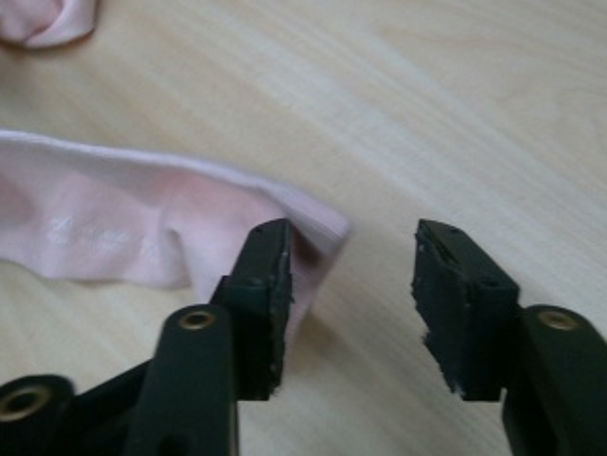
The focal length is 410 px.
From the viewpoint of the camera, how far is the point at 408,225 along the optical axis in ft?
0.48

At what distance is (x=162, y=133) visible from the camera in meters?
0.17

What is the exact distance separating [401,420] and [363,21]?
158 mm

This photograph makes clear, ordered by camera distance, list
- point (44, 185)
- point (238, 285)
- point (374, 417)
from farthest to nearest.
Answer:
point (44, 185) > point (374, 417) > point (238, 285)

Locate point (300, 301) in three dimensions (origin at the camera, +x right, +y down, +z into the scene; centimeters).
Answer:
(-0.1, 2.5, 14.1)

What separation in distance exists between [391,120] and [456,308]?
0.331ft

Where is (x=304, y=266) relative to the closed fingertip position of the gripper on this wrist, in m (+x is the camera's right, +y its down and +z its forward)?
(-0.012, 0.006, 0.024)

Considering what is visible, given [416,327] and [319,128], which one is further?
[319,128]

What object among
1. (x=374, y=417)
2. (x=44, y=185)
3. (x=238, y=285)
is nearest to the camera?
(x=238, y=285)

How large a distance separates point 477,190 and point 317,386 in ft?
0.29

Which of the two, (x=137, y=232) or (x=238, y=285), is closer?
(x=238, y=285)

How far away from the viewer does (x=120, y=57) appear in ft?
0.63

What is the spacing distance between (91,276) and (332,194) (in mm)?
95

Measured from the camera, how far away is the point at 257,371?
0.08 m

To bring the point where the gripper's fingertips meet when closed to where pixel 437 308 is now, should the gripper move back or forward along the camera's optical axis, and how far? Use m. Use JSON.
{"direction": "back", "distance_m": 0.025}

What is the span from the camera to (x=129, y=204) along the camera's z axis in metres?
0.15

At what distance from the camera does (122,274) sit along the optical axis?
0.16m

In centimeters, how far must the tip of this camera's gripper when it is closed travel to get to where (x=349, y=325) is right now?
3.7

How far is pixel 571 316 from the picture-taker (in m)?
0.07

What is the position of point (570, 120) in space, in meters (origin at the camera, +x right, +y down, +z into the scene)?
(0.099, -0.040, 0.148)

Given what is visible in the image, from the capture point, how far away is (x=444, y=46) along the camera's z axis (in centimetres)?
16.7

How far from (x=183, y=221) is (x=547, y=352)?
0.379 feet

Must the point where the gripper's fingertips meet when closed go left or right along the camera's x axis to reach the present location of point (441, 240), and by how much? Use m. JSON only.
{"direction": "right", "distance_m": 0.017}

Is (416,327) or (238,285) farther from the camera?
(416,327)

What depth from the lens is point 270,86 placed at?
0.17 metres

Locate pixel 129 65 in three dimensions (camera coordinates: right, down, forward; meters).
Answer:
(-0.079, -0.074, 0.190)

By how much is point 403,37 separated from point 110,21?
139mm
